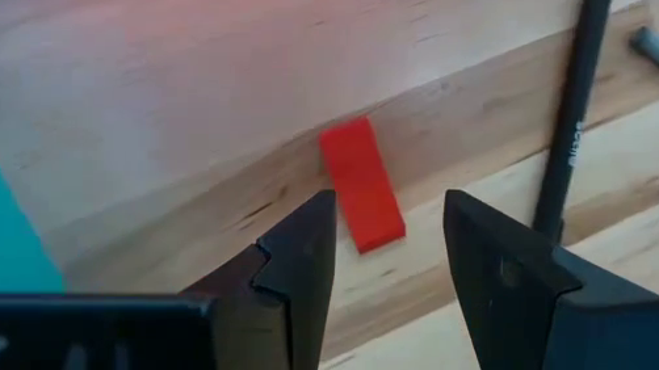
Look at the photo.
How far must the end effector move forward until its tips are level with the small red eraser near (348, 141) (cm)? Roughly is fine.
5 cm

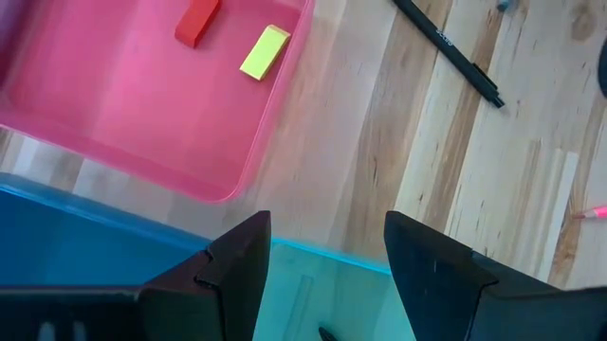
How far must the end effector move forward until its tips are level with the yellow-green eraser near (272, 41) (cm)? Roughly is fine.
19 cm

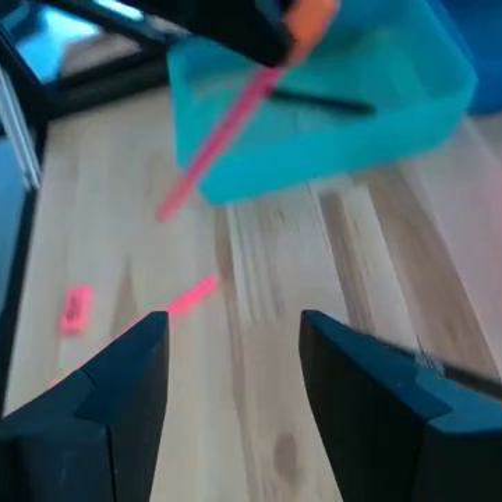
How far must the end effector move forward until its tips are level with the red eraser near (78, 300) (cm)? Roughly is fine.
31 cm

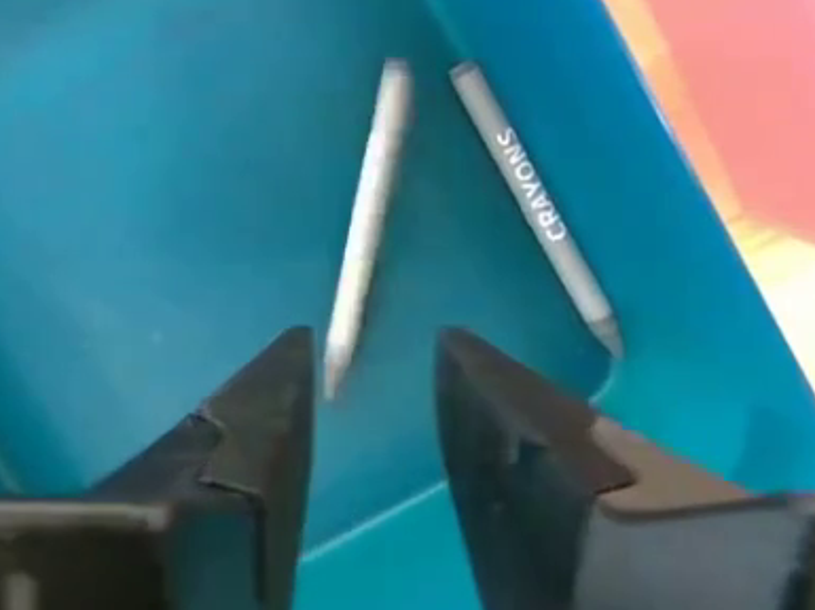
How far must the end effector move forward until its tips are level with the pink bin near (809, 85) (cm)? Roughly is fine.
4 cm

